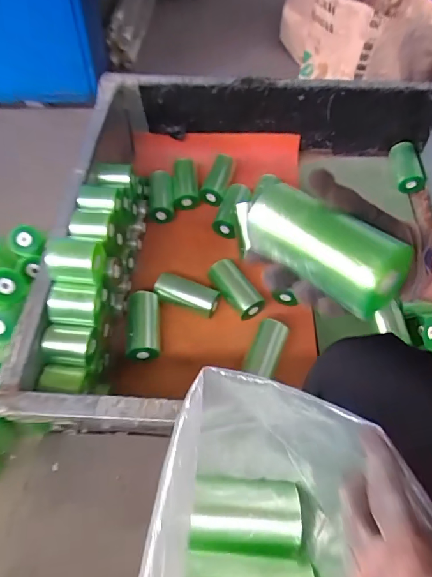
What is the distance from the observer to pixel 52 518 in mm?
633

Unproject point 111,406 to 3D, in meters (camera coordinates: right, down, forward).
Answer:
(-0.137, 0.154, 0.547)

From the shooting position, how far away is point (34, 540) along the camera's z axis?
617 millimetres

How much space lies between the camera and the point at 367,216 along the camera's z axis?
0.330 m

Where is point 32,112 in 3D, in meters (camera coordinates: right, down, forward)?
(-0.651, -0.626, 1.470)

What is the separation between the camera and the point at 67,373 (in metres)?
0.633

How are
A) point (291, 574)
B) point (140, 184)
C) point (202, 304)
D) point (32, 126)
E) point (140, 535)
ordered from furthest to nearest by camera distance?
point (32, 126) > point (140, 184) > point (202, 304) > point (140, 535) > point (291, 574)

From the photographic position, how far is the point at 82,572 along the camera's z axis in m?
0.593

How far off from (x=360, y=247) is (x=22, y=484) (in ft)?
2.139

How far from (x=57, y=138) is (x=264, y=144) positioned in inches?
36.37

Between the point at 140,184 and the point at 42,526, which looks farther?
the point at 140,184

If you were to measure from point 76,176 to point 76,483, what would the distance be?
0.528m

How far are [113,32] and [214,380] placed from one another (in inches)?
66.61

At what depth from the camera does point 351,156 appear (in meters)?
1.079

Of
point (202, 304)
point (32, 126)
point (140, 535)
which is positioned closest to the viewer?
point (140, 535)

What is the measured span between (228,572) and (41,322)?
0.420m

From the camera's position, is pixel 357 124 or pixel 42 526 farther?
pixel 357 124

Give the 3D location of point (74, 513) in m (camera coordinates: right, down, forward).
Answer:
(-0.213, 0.340, 0.635)

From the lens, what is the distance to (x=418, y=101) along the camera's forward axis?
937 millimetres

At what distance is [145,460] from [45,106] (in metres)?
1.297

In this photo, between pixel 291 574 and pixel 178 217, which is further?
pixel 178 217

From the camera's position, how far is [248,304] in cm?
80.2

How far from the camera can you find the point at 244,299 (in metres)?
0.800
